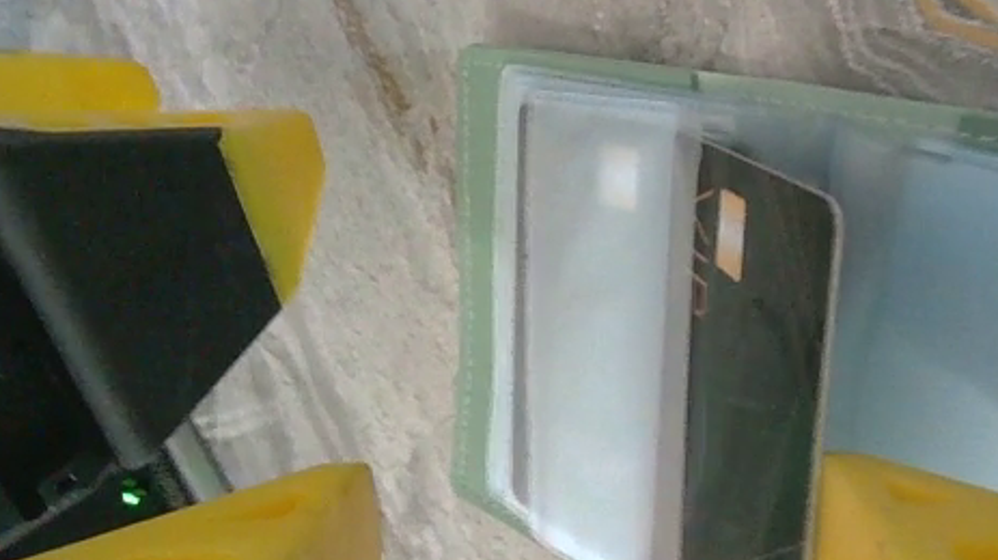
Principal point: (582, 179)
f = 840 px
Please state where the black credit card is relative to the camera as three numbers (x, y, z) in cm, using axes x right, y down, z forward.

(2.5, 3.5, 12.3)

